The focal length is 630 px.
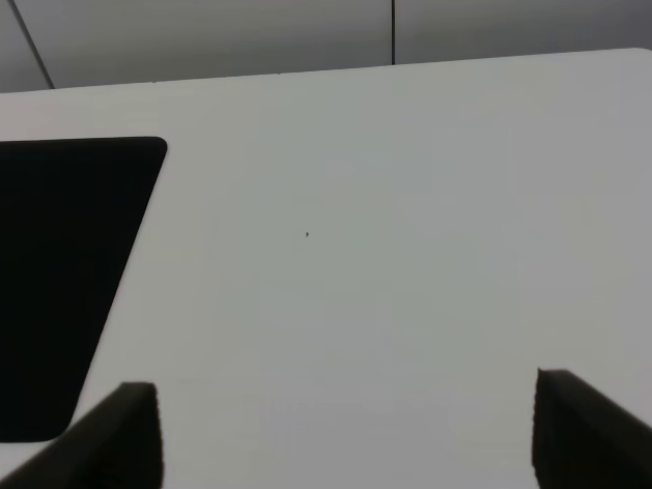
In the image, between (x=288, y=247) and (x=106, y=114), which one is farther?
(x=106, y=114)

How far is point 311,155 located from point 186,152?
0.379ft

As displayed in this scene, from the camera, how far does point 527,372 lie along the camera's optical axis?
0.410 m

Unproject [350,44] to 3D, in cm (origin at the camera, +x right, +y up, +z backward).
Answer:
(2.8, 22.9, -72.4)

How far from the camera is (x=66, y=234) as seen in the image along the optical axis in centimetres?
51.7

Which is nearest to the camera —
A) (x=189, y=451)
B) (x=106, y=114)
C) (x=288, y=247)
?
(x=189, y=451)

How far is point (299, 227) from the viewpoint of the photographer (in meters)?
0.507

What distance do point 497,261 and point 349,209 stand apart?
0.124 m

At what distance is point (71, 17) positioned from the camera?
0.697 m

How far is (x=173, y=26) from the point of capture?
0.707m

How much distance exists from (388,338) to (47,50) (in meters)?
0.543

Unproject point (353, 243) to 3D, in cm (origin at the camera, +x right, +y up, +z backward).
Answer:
(2.2, 0.0, -49.2)

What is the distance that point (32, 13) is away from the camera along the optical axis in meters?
0.693

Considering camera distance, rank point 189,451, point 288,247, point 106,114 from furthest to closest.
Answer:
point 106,114 > point 288,247 > point 189,451

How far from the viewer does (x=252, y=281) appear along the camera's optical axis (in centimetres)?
47.4

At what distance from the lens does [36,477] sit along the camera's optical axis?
85 mm

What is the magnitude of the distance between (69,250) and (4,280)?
0.168 ft

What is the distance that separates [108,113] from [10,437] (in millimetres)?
336

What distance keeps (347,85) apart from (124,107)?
0.222 meters

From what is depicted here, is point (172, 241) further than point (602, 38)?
No

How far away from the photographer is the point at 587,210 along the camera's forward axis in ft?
1.643

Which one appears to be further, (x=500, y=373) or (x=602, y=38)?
(x=602, y=38)

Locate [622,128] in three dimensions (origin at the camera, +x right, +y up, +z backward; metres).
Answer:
(0.262, 0.102, -0.562)
